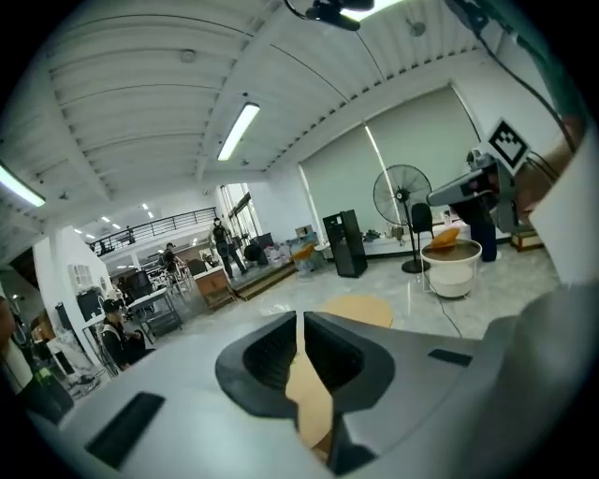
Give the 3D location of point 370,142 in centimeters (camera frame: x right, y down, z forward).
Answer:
(136.3, -183.5, 213.5)

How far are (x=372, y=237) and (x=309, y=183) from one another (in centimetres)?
195.9

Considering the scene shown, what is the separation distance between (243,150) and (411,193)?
10.179 feet

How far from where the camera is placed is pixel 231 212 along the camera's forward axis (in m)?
6.367

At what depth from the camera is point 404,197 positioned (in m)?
1.522

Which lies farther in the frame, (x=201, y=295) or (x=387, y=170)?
(x=201, y=295)

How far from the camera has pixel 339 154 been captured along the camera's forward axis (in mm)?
2611

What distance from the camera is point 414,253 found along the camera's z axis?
169.5 centimetres

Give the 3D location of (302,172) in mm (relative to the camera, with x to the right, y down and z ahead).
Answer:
(145, -1731, 3349)

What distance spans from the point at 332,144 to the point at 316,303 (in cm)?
308.2

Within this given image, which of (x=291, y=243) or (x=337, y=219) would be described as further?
(x=291, y=243)

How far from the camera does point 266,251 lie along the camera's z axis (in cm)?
395.2

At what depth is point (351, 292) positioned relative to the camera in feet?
5.944

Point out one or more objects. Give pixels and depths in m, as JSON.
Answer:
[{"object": "desk", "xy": [360, 308], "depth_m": 0.802}]

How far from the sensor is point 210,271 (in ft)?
8.447

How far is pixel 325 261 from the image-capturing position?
338.1 centimetres

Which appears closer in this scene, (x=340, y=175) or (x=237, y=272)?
(x=340, y=175)

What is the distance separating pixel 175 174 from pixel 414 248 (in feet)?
14.937
